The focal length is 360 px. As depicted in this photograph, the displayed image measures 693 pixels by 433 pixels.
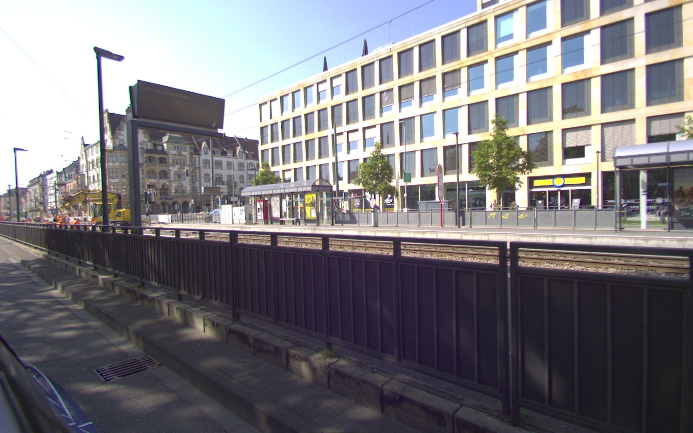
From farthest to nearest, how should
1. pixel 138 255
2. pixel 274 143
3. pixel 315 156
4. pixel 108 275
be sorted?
1. pixel 274 143
2. pixel 315 156
3. pixel 108 275
4. pixel 138 255

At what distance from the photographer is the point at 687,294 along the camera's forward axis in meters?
4.00

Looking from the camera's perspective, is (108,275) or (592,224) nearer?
(108,275)

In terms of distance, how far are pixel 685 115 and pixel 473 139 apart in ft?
49.2

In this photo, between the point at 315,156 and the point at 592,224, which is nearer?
the point at 592,224

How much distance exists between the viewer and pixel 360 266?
6694 mm

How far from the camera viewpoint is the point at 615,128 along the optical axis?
2800 centimetres

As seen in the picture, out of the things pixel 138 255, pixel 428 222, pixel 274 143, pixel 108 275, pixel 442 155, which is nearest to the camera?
pixel 138 255

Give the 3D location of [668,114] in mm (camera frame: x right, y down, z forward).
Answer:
(23365, -6989, 25719)

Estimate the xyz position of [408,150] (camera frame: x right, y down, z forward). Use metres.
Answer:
(7.51, -7.04, 40.26)

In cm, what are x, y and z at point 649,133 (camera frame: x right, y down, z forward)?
(2278, -585, 2659)

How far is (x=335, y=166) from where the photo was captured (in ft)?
136

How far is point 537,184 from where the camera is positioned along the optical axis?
3181 centimetres

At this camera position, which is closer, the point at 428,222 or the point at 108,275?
the point at 108,275

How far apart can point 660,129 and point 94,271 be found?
34783mm

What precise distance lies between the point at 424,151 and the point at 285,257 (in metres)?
33.3

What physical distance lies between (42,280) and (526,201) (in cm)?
3363

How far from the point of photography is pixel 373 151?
3593 cm

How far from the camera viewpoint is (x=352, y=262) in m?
7.21

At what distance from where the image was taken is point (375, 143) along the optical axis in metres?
35.4

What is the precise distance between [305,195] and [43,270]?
17000 millimetres

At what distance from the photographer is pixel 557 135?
1198 inches

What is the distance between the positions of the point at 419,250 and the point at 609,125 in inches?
982
